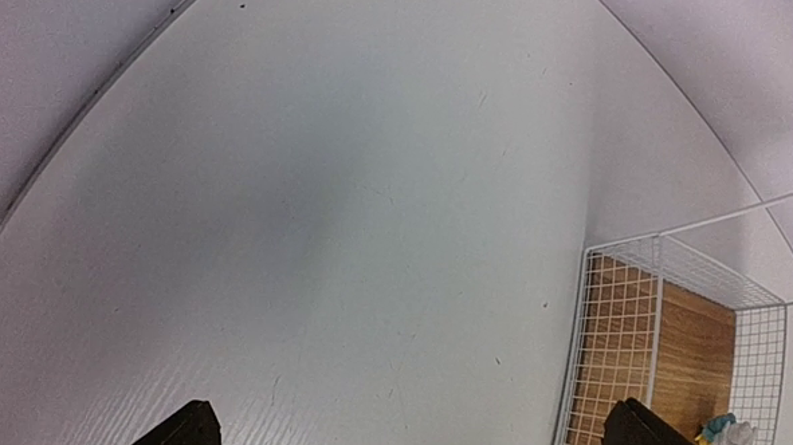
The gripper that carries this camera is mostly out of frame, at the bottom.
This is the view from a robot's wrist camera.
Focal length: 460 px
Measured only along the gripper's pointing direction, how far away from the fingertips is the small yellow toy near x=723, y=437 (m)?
0.147 m.
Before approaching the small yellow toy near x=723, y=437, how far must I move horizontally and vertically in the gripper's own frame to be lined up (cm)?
Right by 31.4 cm, then down by 27.8 cm.
